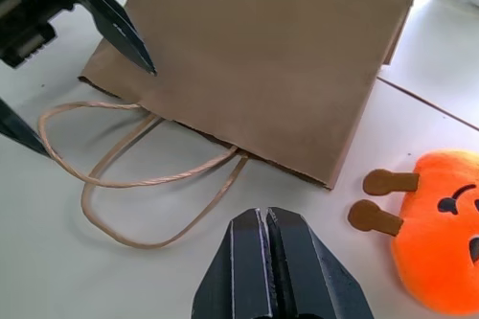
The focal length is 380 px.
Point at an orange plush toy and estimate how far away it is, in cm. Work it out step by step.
Position in the image: (455, 229)
Opposite edges: (419, 158), (468, 313)
Size in pixels = sqrt((468 - 419)^2 + (313 - 158)^2) = 163 px
Physical size: about 8.8 cm
Distance from the camera = focal length * physical size / size in pixels = 380 * 8.8 / 163 = 20.5 cm
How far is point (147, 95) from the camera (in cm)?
27.1
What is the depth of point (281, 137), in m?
0.246
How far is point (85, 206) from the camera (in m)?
0.233
